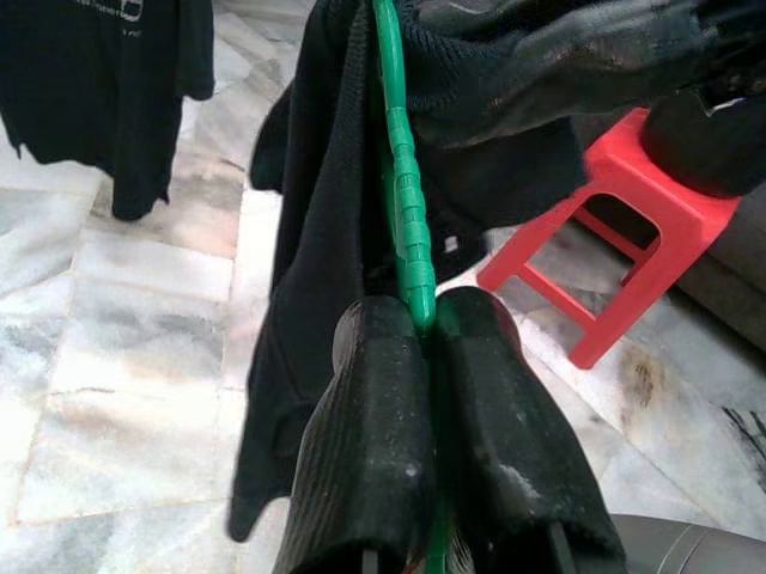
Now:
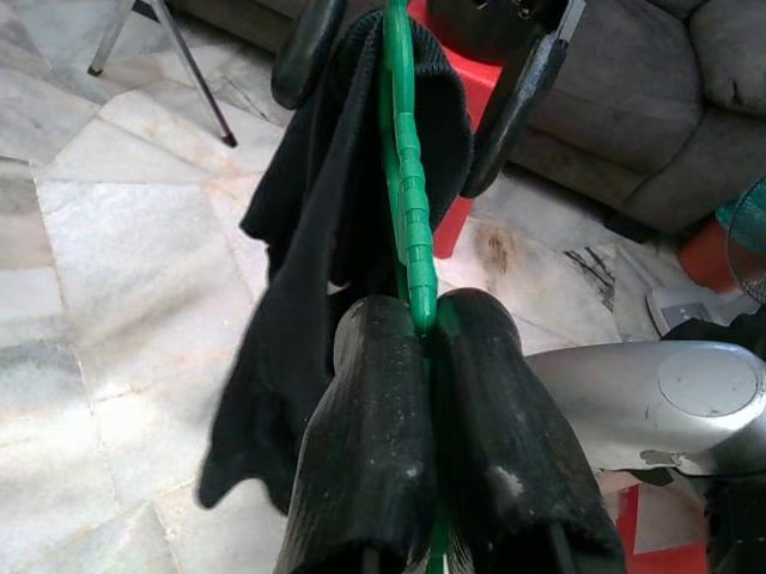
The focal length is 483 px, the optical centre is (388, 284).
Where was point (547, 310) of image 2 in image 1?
[685, 465]
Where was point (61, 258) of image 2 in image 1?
[240, 256]
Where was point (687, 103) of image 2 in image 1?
out of view
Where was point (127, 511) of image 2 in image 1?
[215, 499]
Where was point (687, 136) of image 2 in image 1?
out of view
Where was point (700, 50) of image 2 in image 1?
out of view
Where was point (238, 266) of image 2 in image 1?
hidden
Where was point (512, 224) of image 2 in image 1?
[668, 357]
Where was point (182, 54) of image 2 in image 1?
hidden
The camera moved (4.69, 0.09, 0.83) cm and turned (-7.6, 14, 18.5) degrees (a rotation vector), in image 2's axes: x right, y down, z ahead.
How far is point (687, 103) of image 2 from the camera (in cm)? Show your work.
Match in image 1: out of view, so can't triangulate
Depth ≈ 115.3 cm
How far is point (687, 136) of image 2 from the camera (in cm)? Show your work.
Match in image 1: out of view, so can't triangulate
Depth ≈ 119.5 cm
